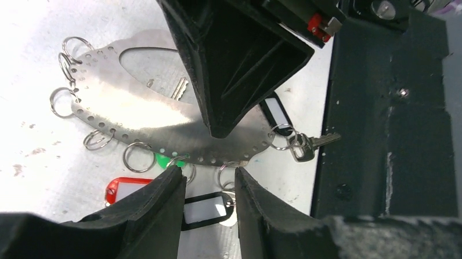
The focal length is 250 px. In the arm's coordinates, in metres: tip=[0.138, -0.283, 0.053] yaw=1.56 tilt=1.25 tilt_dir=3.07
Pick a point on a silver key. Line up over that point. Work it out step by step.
Silver key: pixel (307, 144)
Going straight down, the gripper lands at: (198, 185)
Offset right in the picture ≈ 0.094 m
Offset up in the picture ≈ 0.038 m
Picture right, in the arm's axes = (cos(yaw), sin(yaw)) = (cos(1.56), sin(1.56)) = (0.011, 1.000)
Picture up, in the arm's axes = (-sin(yaw), cos(yaw)) = (-1.000, 0.011)
Move = offset right · picture right + offset up · picture up = 0.094 · (0.011, 1.000) + 0.038 · (-1.000, 0.011) = (-0.037, 0.094) m
Target = tip + move = (0.138, -0.283) + (-0.037, 0.094) = (0.101, -0.189) m
Distance to move = √((-0.037)² + 0.094²) = 0.101 m
Lined up before the move (within 0.02 m)? 0.101 ≥ 0.02, so no
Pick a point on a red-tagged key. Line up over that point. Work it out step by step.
Red-tagged key: pixel (124, 185)
Going straight down, the gripper lands at: (198, 185)
Offset right in the picture ≈ -0.054 m
Offset up in the picture ≈ -0.004 m
Picture right, in the arm's axes = (cos(yaw), sin(yaw)) = (cos(1.56), sin(1.56)) = (0.011, 1.000)
Picture up, in the arm's axes = (-sin(yaw), cos(yaw)) = (-1.000, 0.011)
Move = offset right · picture right + offset up · picture up = -0.054 · (0.011, 1.000) + (-0.004) · (-1.000, 0.011) = (0.003, -0.054) m
Target = tip + move = (0.138, -0.283) + (0.003, -0.054) = (0.141, -0.337) m
Distance to move = √(0.003² + (-0.054)²) = 0.054 m
Lined up before the move (within 0.02 m)? 0.054 ≥ 0.02, so no
